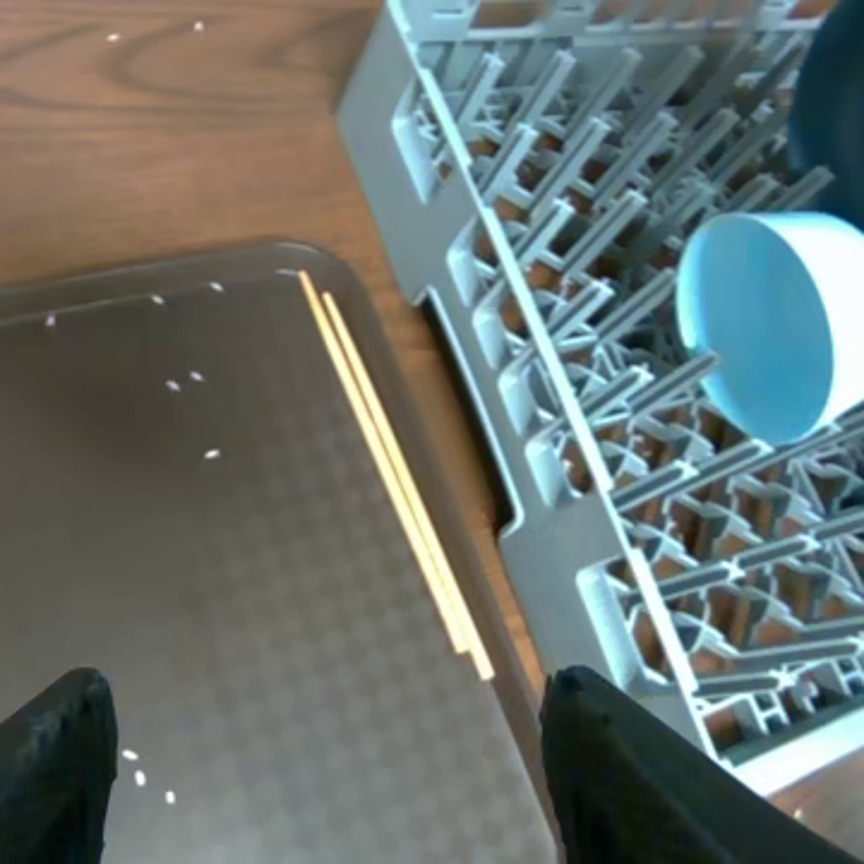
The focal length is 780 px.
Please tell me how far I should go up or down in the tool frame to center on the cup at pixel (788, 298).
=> Move 2.9 centimetres down.
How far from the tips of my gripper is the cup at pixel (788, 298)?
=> I'd put it at 35.0 centimetres.
